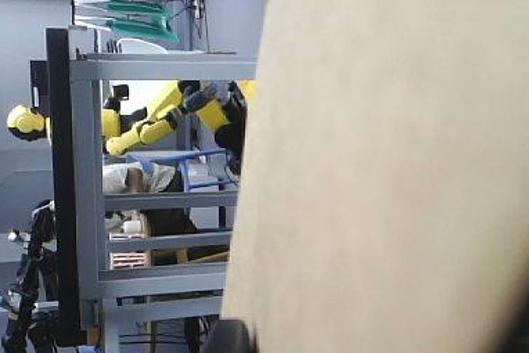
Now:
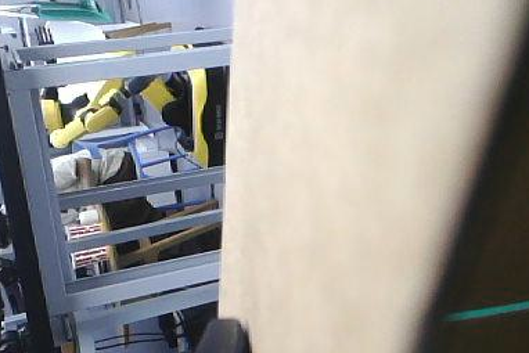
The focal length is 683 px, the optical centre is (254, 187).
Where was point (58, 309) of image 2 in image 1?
[89, 294]
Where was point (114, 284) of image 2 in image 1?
[146, 277]
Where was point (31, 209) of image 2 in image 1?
[77, 199]
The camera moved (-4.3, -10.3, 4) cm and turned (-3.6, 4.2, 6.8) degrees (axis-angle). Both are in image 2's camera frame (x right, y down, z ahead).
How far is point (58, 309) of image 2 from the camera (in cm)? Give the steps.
Match in image 1: (89, 294)
Lens distortion: small
Corrected for the turn = (89, 294) rotated by (3.6, -4.2, -6.8) degrees = (48, 274)
Disparity in y = 274 - 309 = -35 px
Pixels from centre = 274 - 187 = 87 px
Depth = (focal length × move down - pixels from centre × move ahead) / disparity = (683 × (-10.3) - 87 × 4) / (-35) = (-7034.9 - 348) / (-35) = -7382.9 / (-35) = 210.9 cm
